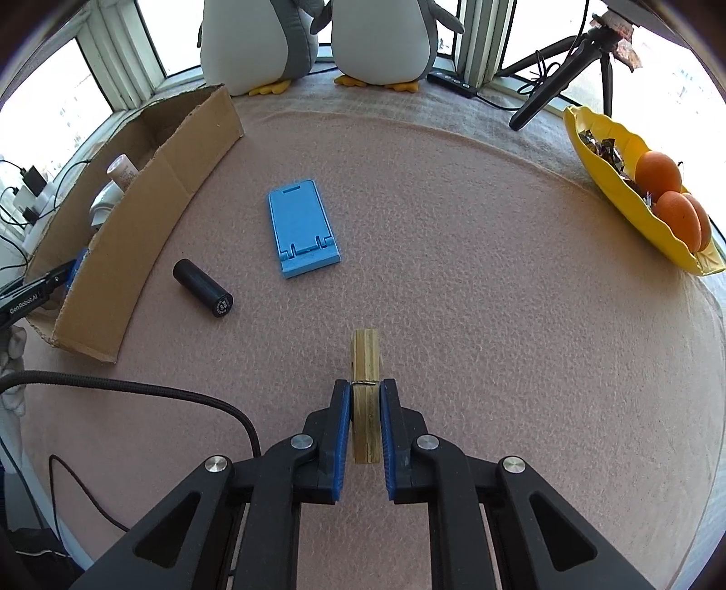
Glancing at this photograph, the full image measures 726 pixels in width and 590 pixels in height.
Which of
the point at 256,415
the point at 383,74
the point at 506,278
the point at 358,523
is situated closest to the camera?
the point at 358,523

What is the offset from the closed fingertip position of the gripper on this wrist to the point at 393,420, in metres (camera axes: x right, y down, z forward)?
(0.008, -0.002, -0.042)

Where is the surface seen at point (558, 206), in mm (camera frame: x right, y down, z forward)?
(166, -93, 185)

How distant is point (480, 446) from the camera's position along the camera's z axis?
0.424 ft

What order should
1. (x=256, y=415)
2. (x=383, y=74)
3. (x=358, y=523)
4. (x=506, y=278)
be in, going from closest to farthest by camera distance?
(x=358, y=523) → (x=256, y=415) → (x=506, y=278) → (x=383, y=74)

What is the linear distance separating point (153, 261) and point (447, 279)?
0.216 meters

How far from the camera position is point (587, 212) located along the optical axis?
0.603 feet

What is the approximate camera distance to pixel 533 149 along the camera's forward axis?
0.704 feet

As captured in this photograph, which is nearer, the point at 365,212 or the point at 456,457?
the point at 456,457

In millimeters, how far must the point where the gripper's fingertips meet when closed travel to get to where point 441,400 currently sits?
41

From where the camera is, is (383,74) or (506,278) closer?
(506,278)

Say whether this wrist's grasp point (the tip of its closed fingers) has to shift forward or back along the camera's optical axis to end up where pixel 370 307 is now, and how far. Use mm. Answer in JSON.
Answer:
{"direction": "forward", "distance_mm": 29}

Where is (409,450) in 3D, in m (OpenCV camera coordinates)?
(0.013, 0.039, 0.073)

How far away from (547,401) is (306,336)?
0.147 metres

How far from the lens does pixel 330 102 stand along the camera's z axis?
0.246 metres

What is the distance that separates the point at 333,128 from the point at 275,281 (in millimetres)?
167

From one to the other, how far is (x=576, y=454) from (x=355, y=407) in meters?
0.143

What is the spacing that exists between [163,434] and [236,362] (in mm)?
74

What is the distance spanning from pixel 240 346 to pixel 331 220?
99 mm

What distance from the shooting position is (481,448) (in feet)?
0.423

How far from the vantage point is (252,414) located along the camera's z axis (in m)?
0.139

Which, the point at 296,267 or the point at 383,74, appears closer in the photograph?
the point at 296,267

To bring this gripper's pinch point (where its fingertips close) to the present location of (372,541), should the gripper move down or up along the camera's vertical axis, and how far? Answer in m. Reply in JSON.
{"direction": "down", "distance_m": 0.082}

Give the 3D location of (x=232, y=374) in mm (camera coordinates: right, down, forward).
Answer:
(-76, 34, 146)

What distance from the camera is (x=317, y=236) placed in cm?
17.2

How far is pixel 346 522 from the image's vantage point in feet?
0.385

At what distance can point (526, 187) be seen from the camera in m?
0.191
